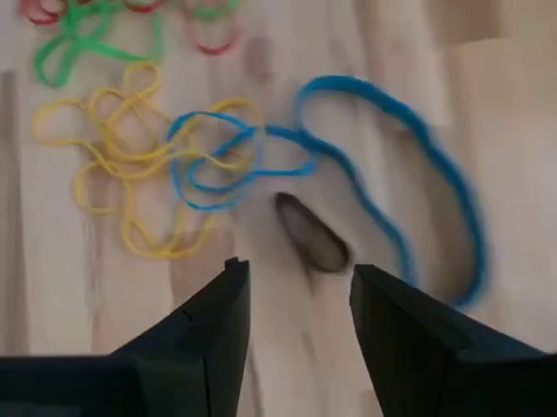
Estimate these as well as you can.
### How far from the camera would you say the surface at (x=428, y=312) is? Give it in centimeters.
roughly 7.3 cm

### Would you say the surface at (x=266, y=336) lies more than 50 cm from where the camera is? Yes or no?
no

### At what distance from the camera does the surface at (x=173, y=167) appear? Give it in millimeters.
roughly 223 mm

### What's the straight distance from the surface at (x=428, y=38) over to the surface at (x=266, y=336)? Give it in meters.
roughly 0.202 m

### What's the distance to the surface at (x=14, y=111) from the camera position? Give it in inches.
roughly 9.1 in

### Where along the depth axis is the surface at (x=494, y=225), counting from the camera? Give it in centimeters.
roughly 21.6 cm

